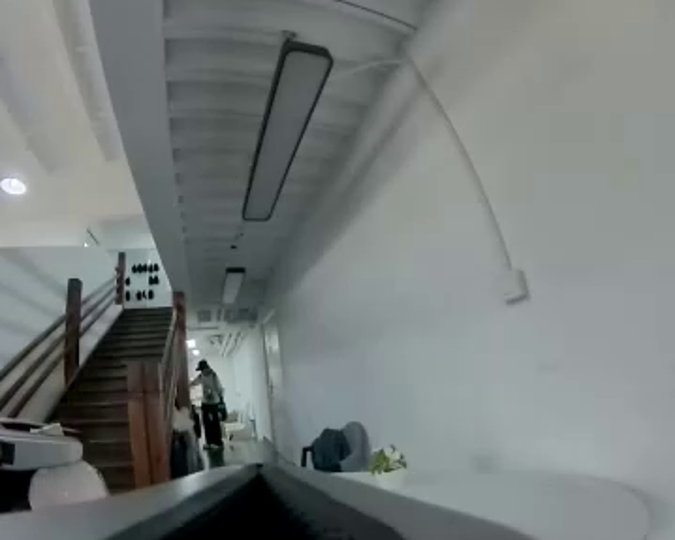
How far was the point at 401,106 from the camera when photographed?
1.43 m

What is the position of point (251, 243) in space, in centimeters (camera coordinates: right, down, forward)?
(-92.3, -30.5, 300.2)

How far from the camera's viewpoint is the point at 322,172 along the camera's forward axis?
7.204 feet

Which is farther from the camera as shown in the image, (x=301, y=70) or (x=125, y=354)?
(x=125, y=354)

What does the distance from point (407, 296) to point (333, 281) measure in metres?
0.83

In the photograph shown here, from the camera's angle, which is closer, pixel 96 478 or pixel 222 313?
pixel 96 478

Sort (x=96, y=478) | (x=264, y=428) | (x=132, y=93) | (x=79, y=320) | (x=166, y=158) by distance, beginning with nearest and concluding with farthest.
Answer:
(x=96, y=478)
(x=132, y=93)
(x=166, y=158)
(x=79, y=320)
(x=264, y=428)

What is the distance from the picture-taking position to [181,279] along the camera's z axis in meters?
2.99

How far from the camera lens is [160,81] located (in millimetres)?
1074

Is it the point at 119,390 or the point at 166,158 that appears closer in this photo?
the point at 166,158

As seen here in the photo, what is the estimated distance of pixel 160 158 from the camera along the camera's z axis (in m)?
1.44

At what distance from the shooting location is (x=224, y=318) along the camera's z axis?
13.961ft

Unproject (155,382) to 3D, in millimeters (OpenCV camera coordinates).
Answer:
(-834, 511, 1057)

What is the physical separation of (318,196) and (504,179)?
167.0 cm

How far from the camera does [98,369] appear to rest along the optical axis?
2.43 metres

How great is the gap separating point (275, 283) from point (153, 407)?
2.85 metres

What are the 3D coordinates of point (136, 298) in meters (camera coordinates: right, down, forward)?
(-3.438, 0.386, 4.082)

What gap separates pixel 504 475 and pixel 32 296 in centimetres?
387.4

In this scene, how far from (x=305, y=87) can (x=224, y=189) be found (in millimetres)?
1270

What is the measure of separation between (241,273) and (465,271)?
2237 mm

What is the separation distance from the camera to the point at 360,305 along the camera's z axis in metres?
1.79

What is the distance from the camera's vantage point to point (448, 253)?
1180mm

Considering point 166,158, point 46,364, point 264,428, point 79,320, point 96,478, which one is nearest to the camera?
point 96,478
